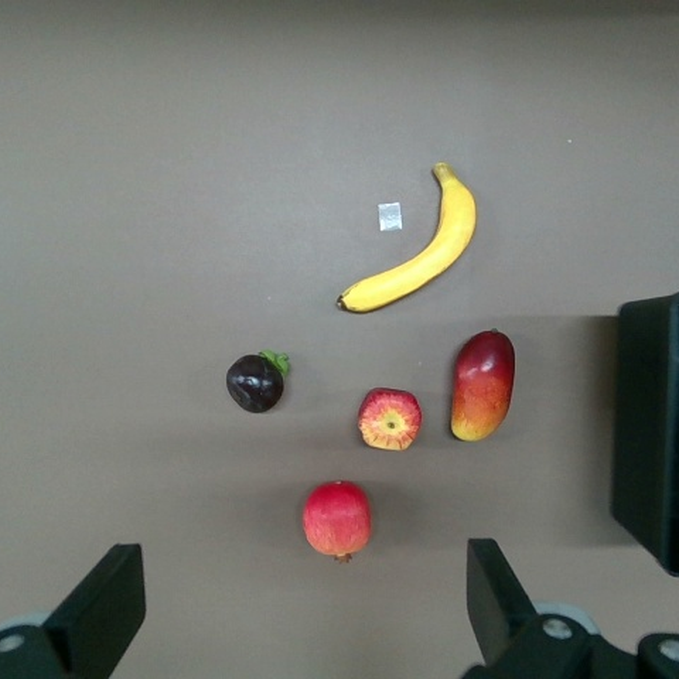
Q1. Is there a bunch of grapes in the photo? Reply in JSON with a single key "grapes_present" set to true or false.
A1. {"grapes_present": false}

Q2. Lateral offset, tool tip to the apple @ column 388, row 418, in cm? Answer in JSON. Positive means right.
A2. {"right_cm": 5.5}

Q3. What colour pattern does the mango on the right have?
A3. Dark red blending into orange and yellow

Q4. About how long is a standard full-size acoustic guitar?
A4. A full-size acoustic guitar is about one metre long.

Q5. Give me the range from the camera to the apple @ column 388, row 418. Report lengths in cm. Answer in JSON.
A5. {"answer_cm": 56.4}

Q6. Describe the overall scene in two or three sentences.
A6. Several pieces of fruit or fruit-like items, including a banana, a mango and a dark purple item with a green top, are spread out on a plain grey-brown surface. A small shiny silver square lies near the banana, and a black object stands at the right edge. Dark gripper parts reach in from the bottom corners.

